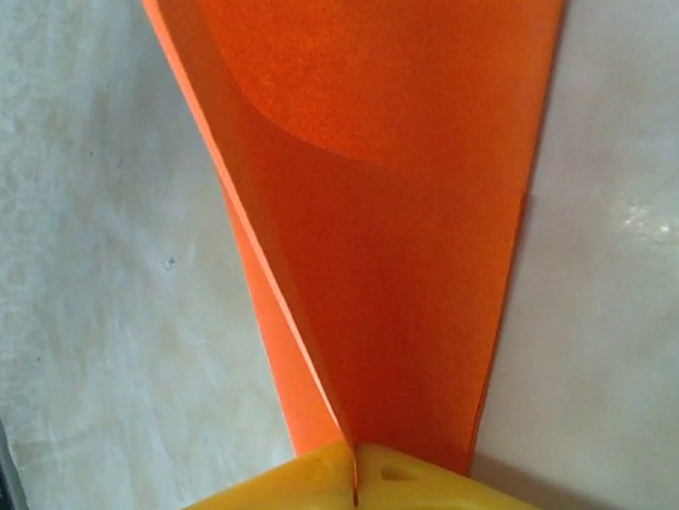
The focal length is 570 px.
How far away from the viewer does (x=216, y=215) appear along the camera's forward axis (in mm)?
152

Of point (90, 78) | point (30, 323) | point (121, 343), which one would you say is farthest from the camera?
point (30, 323)

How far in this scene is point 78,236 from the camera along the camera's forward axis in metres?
0.248

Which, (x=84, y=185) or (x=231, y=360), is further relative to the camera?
(x=84, y=185)

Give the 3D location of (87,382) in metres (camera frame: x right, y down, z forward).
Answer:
(-0.103, 0.052, 0.232)

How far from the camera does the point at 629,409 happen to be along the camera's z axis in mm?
69

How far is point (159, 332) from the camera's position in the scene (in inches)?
7.02

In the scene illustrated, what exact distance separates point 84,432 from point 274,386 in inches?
5.70

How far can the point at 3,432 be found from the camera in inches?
13.81

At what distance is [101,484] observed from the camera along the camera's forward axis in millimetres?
213

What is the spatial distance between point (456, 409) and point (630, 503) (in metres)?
0.027

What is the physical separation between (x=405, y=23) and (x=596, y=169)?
0.123 feet

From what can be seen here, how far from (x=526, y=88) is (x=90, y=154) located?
0.207m

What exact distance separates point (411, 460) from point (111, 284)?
16.4 cm

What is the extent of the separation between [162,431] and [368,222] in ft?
0.379

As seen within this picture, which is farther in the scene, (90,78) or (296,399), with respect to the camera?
(90,78)

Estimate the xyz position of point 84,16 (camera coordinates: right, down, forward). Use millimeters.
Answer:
(-114, -106, 253)

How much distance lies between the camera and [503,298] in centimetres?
8.3

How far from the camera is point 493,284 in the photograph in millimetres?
84

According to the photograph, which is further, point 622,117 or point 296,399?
point 296,399

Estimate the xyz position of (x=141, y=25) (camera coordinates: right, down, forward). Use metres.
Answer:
(-0.069, -0.081, 0.200)

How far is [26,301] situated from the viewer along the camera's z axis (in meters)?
0.319

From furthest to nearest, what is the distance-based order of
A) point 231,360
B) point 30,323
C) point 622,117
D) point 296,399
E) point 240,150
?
point 30,323 > point 231,360 > point 296,399 > point 240,150 > point 622,117
